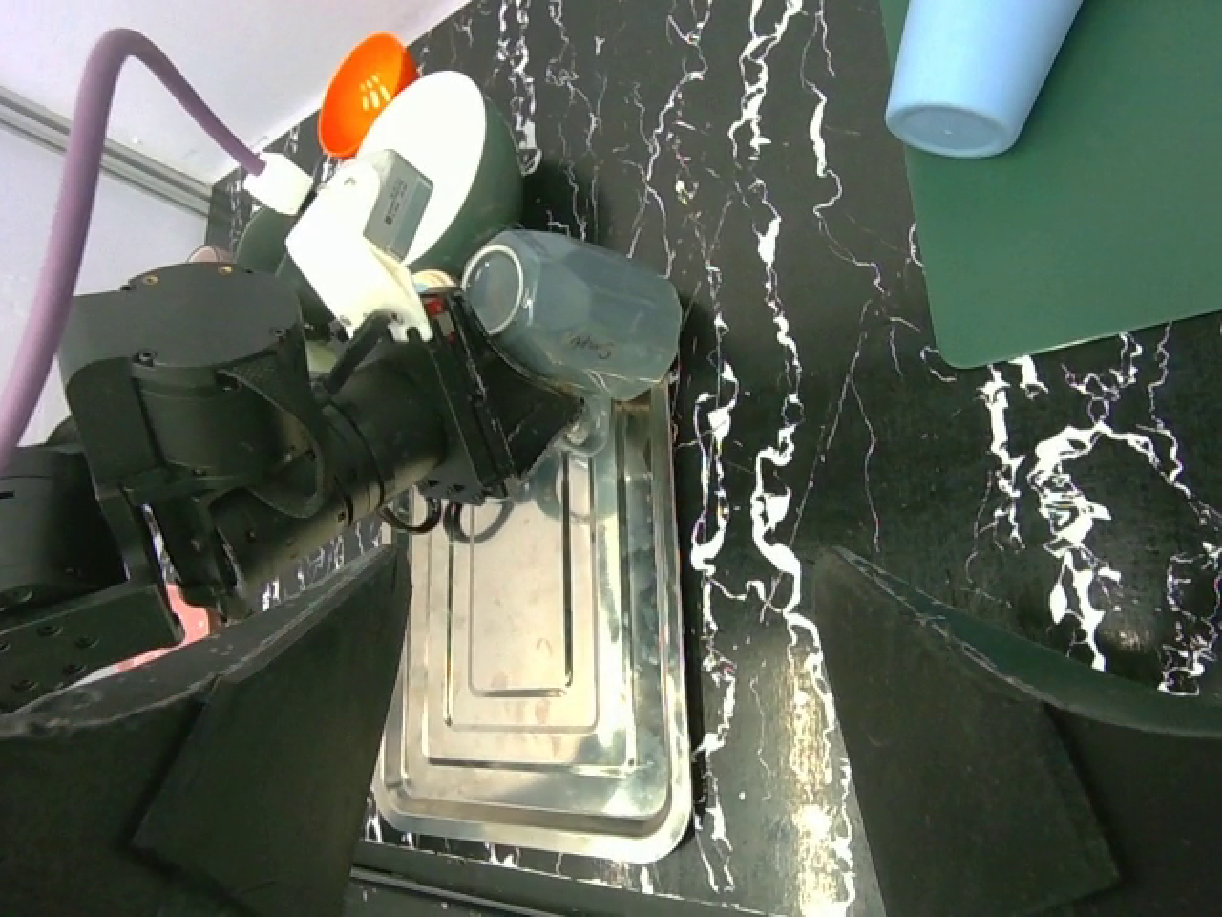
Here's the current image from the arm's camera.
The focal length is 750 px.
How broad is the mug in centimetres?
7.7 centimeters

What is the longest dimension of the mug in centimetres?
12.1 centimeters

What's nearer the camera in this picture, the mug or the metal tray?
the mug

